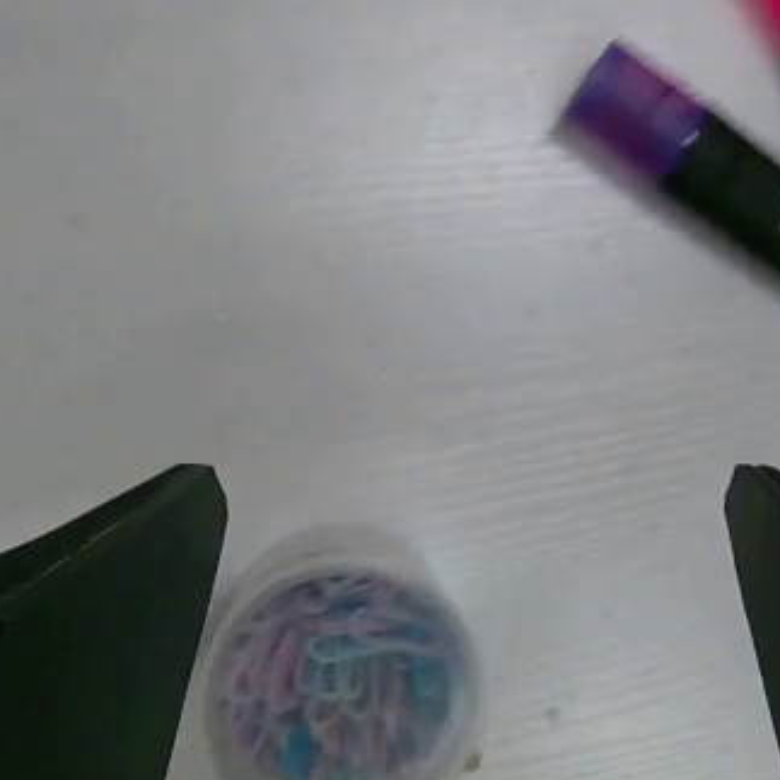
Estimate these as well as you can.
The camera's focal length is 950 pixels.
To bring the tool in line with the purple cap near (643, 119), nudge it right.
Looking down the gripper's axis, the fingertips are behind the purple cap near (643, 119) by 13.0 cm.
